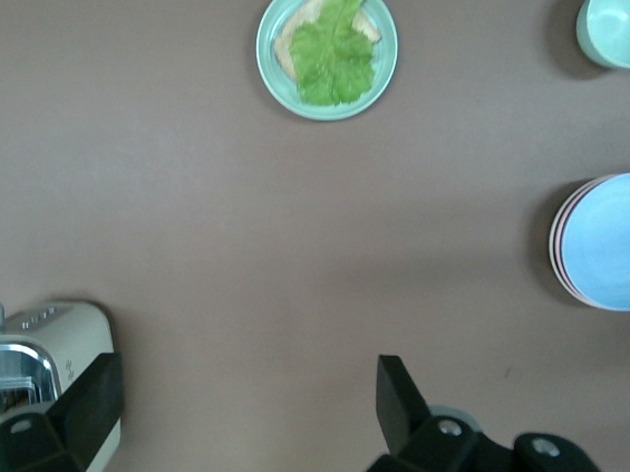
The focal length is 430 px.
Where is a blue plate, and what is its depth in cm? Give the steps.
Location: (602, 242)
Opposite edges: (595, 186), (595, 305)
Span in pixels = 305 - 186 = 119 px
Real span ≈ 16.9 cm
Depth = focal length × real span / span in pixels = 430 × 16.9 / 119 = 61.1 cm
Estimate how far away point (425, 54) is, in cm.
62.7
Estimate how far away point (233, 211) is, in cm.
64.4
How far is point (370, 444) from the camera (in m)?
0.67
